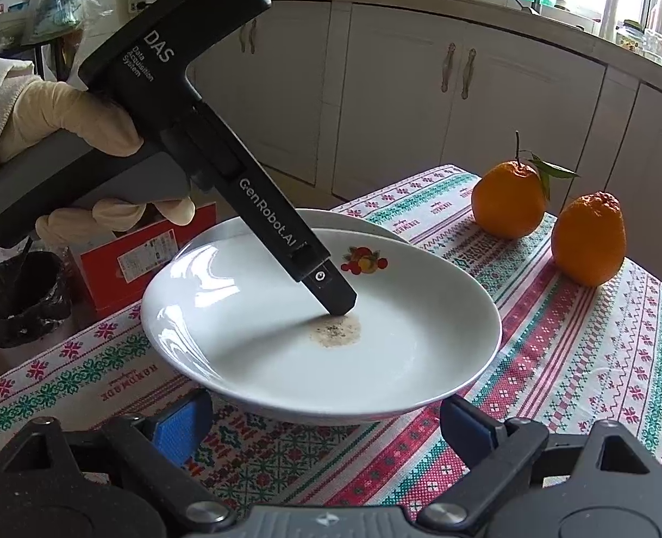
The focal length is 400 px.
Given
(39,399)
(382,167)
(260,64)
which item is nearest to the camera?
(39,399)

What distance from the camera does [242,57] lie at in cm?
142.5

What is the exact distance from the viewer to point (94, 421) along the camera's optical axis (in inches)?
7.50

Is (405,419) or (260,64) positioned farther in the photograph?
(260,64)

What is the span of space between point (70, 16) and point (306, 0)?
73.5 centimetres

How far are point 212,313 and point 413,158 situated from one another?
3.566ft

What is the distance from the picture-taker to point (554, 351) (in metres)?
0.28

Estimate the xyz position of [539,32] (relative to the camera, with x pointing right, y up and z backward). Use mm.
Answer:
(489, 569, -746)

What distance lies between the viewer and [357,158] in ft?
4.28

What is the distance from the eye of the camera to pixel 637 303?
34.4 cm

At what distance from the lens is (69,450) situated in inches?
2.56

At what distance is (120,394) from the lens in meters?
0.21

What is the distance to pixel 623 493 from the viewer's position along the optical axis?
4.9 cm

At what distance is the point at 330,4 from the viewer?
1.08 metres

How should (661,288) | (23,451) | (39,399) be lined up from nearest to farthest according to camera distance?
(23,451)
(39,399)
(661,288)

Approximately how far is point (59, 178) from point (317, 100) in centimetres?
124.8

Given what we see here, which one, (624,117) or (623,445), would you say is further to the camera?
(624,117)

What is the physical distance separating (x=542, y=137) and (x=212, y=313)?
98.1 centimetres

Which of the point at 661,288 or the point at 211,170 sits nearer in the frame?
the point at 211,170

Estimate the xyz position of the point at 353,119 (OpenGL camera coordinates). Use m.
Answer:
(0.071, 0.481, -1.245)

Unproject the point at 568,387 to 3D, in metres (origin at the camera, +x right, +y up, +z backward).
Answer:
(0.172, -0.082, -0.248)

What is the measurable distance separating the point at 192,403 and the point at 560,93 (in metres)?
1.02

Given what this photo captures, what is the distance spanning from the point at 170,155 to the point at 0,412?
0.619ft
